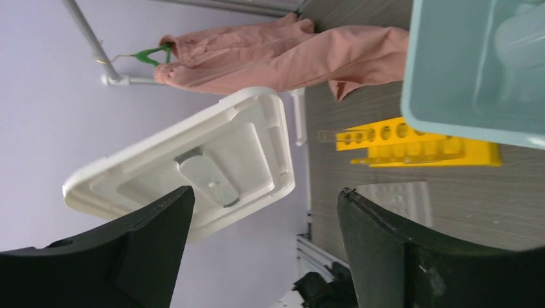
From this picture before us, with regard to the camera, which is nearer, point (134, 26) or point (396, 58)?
point (396, 58)

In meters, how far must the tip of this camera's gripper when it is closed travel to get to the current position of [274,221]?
0.772

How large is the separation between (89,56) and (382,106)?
703 millimetres

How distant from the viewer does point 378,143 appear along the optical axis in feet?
1.432

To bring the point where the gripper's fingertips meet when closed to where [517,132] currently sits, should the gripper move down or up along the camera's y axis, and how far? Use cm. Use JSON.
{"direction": "up", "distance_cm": 3.8}

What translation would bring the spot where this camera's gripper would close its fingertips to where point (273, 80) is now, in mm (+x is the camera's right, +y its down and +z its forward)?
(10, -145, 308)

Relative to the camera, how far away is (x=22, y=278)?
4.9 centimetres

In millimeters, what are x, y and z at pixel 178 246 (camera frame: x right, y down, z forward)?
(-40, 40, 124)

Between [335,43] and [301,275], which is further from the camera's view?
[301,275]

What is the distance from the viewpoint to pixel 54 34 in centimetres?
66.1

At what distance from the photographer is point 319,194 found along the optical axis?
78.6 centimetres

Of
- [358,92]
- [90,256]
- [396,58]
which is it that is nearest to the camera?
[90,256]

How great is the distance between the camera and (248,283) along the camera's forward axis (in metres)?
0.867

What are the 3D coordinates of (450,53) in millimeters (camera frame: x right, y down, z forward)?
(207, -119, 314)

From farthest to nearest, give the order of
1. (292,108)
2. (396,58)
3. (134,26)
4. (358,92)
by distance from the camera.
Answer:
(292,108), (134,26), (358,92), (396,58)

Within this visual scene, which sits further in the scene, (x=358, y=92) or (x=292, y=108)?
(x=292, y=108)

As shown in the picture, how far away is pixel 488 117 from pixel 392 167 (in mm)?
215

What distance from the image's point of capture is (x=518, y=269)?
44mm

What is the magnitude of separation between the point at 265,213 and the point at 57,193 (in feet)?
1.824

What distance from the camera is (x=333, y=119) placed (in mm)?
701

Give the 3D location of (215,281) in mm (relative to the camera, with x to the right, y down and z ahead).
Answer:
(-160, 370, 826)

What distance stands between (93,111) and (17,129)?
0.531 feet

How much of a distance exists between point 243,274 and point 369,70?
67.8 cm

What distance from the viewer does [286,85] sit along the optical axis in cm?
46.3

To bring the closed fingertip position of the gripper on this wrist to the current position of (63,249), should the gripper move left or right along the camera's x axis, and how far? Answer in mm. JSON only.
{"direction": "left", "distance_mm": 43}

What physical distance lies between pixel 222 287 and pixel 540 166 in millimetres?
787

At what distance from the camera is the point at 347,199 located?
0.129m
